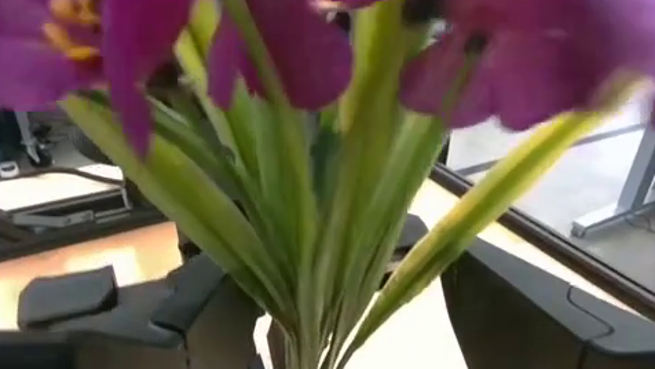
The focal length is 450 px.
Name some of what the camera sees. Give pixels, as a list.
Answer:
- leaves (281,189)

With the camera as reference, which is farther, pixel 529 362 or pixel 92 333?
pixel 529 362

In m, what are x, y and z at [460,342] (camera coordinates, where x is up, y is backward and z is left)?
(-0.033, -0.096, -0.028)

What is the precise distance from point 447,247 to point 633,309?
1.424ft

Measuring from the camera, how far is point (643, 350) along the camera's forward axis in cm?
5.4

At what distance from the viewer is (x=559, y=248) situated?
0.487 metres

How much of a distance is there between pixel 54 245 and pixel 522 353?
50.1cm

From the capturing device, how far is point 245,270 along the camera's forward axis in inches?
3.33

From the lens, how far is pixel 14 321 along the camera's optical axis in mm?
377

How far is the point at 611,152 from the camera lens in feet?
9.165

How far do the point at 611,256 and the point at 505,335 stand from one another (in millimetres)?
2152

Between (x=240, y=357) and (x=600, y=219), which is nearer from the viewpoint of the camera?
(x=240, y=357)

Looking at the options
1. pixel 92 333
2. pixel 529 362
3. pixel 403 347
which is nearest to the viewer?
pixel 92 333

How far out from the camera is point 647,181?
2095 mm

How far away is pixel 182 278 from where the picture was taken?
0.074 metres

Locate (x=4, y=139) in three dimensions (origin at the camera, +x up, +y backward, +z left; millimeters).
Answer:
(230, -2207, 1663)

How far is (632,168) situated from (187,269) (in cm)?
247.1

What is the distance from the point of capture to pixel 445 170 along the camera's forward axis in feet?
2.074
